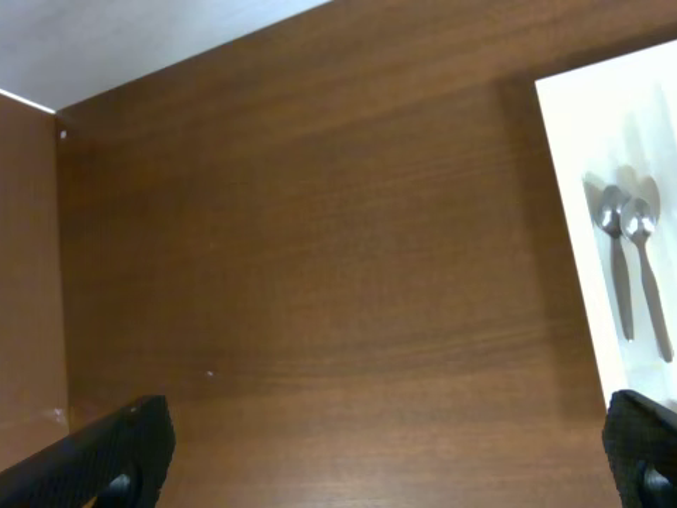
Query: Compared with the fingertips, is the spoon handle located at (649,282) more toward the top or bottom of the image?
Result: top
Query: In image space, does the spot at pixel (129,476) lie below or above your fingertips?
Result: below
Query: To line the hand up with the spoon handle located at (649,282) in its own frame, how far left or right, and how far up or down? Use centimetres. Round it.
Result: 22 centimetres right, then 12 centimetres down
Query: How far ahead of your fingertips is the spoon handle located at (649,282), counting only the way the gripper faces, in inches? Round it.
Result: 11 inches
